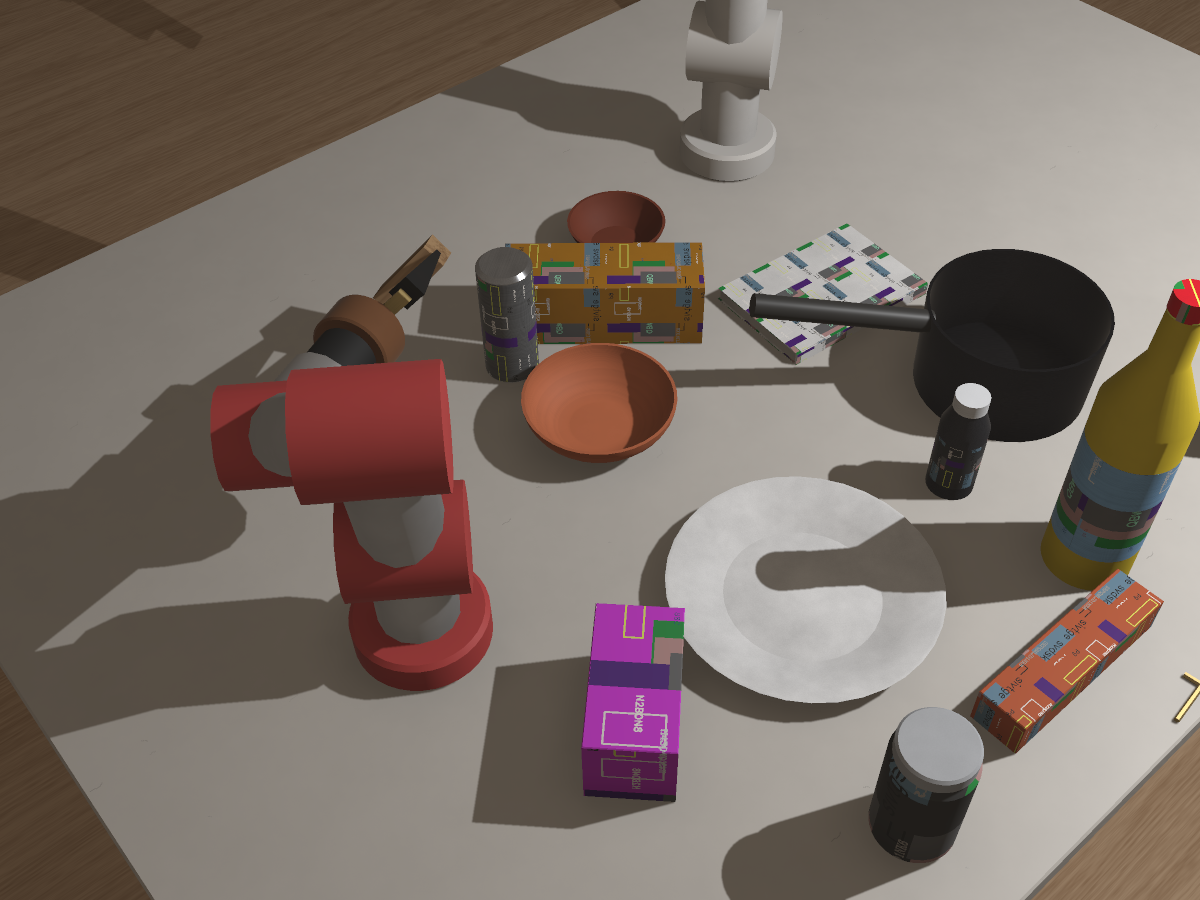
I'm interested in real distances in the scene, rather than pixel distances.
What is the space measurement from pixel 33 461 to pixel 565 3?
7.355 feet

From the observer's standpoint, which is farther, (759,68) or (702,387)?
(759,68)

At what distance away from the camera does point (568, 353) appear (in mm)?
1278

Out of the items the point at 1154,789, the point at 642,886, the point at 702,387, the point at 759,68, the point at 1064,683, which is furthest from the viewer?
the point at 1154,789

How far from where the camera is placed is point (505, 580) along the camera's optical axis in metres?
1.143

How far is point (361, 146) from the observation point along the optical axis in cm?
157.4

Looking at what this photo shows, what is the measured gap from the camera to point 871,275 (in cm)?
138.2

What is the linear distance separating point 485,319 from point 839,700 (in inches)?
19.06

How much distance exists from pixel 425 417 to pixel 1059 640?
21.73 inches

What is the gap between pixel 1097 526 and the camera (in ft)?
3.512

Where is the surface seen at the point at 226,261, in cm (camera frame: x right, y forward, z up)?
(-40.4, 143.5, 20.4)

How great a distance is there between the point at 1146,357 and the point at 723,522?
1.224 ft

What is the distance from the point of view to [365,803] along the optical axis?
1.005 meters

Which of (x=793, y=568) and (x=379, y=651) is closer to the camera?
(x=379, y=651)

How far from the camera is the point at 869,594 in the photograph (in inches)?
44.21

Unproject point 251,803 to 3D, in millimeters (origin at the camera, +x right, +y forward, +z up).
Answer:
(-265, 1006, -268)

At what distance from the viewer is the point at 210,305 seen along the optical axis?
4.553 ft

